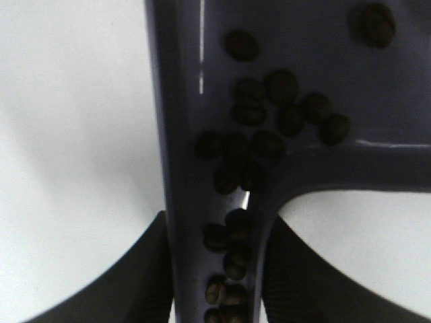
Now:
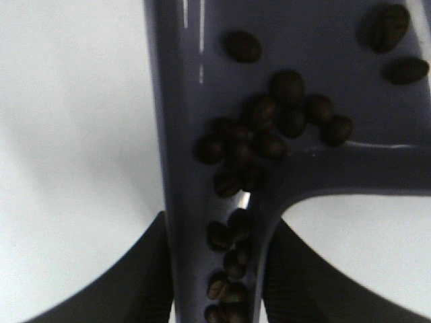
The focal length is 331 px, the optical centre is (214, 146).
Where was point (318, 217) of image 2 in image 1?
hidden
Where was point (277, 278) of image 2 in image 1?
on the gripper
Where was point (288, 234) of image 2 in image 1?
on the gripper
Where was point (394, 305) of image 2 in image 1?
on the gripper
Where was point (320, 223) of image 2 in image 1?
hidden
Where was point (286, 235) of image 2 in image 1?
on the gripper
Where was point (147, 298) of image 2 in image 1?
on the gripper
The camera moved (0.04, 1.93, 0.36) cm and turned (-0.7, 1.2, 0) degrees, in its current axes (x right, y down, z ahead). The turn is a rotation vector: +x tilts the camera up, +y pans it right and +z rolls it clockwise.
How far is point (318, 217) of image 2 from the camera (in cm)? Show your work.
In image 1: hidden, so can't triangulate
Depth ≈ 13.6 cm
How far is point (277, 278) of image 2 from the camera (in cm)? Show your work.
In image 1: it moves with the camera, so can't triangulate
Depth ≈ 9.3 cm
